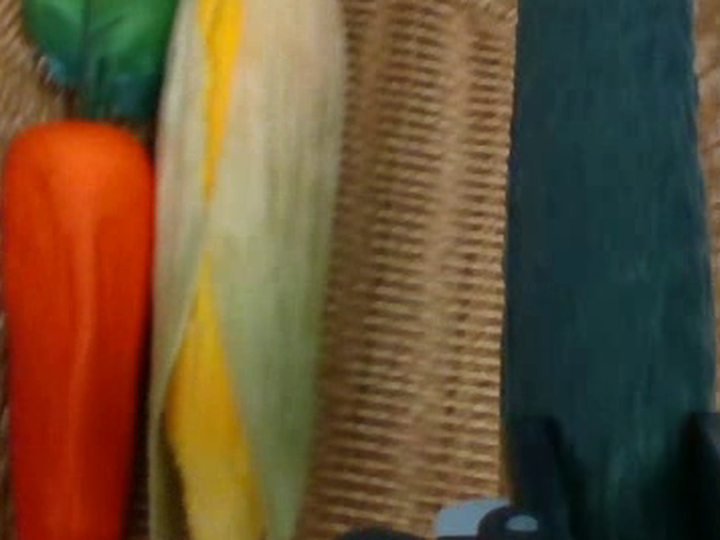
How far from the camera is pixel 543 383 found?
18.7cm

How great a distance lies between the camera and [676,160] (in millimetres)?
196

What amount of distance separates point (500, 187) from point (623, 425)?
220mm

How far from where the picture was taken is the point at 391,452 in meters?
0.365

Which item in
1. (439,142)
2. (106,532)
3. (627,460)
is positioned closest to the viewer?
(627,460)

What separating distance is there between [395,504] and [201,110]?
12.8 cm

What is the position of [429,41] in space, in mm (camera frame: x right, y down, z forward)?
(23, -76, 411)

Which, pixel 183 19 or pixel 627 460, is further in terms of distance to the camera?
pixel 183 19

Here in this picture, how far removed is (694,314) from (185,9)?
23.3 cm

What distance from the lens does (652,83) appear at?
0.199 meters

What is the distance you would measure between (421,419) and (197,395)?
0.234ft

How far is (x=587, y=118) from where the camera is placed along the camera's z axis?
0.198 metres

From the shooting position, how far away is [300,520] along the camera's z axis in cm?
35.8

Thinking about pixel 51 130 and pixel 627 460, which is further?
pixel 51 130

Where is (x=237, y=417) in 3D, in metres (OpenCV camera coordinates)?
(-0.033, 0.040, 0.334)

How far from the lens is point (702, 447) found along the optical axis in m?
0.176

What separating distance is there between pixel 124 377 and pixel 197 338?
3.0 cm

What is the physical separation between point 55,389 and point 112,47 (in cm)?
11.2

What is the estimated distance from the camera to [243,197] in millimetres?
347

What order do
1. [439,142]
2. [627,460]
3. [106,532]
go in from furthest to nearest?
[439,142], [106,532], [627,460]

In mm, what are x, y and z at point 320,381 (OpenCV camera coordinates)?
(-12, 34, 372)

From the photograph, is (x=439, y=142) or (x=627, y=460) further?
(x=439, y=142)

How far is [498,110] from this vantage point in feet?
1.321
